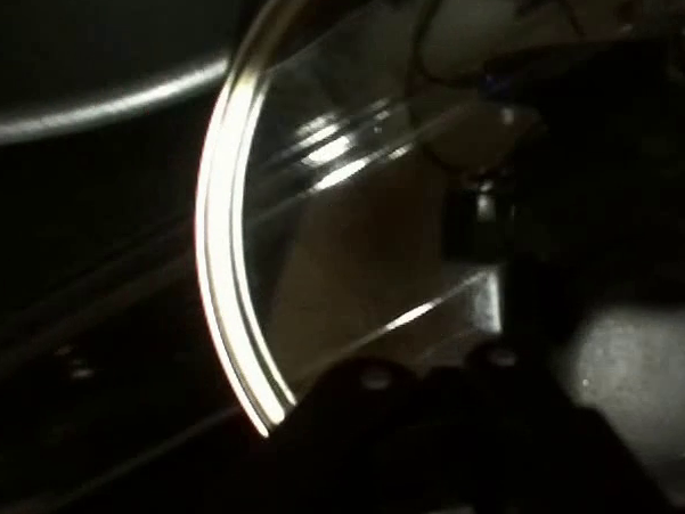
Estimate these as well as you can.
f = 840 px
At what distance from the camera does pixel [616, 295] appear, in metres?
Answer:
I'd estimate 0.138 metres.
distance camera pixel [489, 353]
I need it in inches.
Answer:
4.9 inches.
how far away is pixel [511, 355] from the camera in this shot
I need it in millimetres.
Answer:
The camera is 125 millimetres from pixel [511, 355].
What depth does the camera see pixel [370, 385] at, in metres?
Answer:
0.118 metres, roughly.
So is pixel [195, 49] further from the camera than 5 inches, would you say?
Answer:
yes
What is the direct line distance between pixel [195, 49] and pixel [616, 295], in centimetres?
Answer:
Around 23.3 centimetres.
